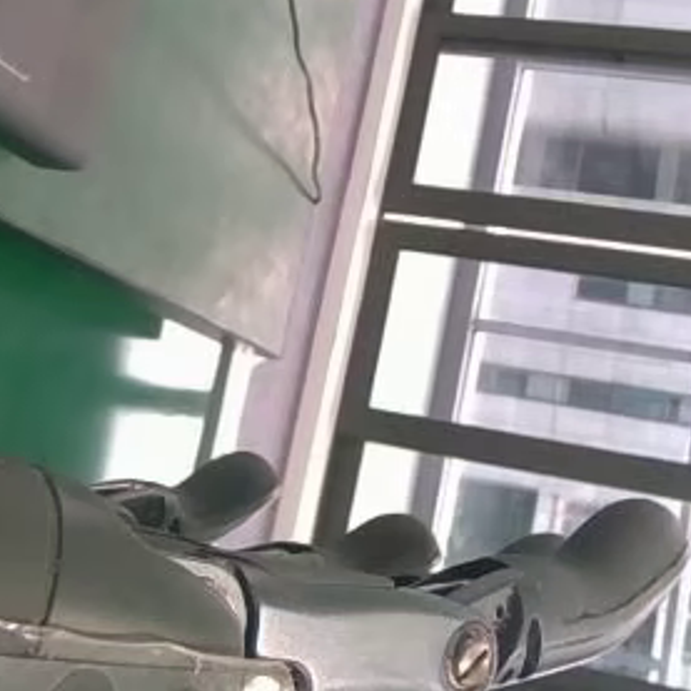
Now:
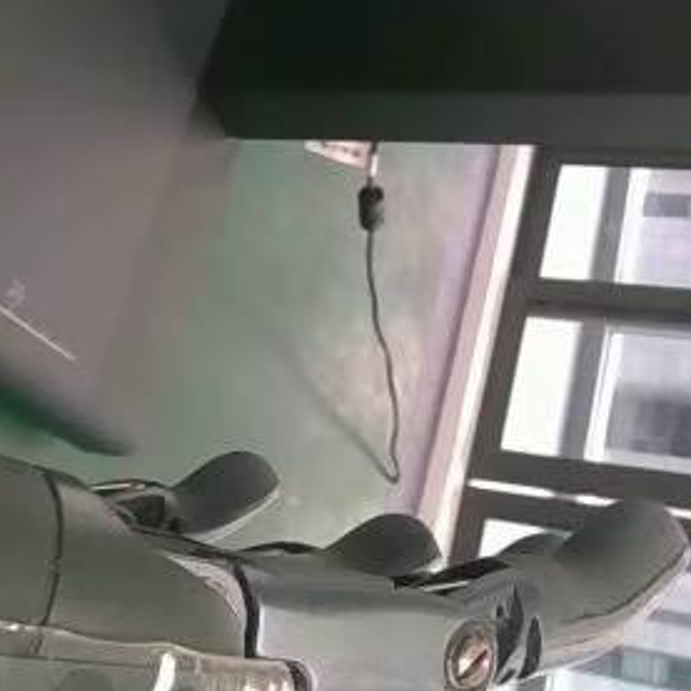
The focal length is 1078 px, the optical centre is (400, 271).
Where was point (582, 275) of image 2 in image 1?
[495, 10]
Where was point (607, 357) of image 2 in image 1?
[518, 94]
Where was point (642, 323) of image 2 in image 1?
[553, 59]
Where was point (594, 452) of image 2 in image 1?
[504, 186]
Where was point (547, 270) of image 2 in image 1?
[460, 5]
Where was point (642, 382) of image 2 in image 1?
[551, 119]
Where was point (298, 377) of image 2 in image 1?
[227, 104]
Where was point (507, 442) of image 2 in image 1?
[420, 176]
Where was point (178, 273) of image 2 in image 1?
[115, 0]
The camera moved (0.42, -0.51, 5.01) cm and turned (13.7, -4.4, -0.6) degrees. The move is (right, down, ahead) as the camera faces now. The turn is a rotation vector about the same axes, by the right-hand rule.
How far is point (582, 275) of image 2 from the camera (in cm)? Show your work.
Match in image 1: (495, 10)
Lens distortion: small
Without the rotation = (495, 10) rotated by (-13.7, 4.4, 0.6) degrees = (577, 273)
Disparity in x = 577 - 582 = -5 px, too small to triangulate
Depth by eye ≈ 311.8 cm
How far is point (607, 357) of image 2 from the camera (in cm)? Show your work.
Match in image 1: (518, 94)
Lens distortion: small
Without the rotation = (518, 94) rotated by (-13.7, 4.4, 0.6) degrees = (602, 355)
Disparity in x = 602 - 607 = -5 px, too small to triangulate
Depth by eye ≈ 298.4 cm
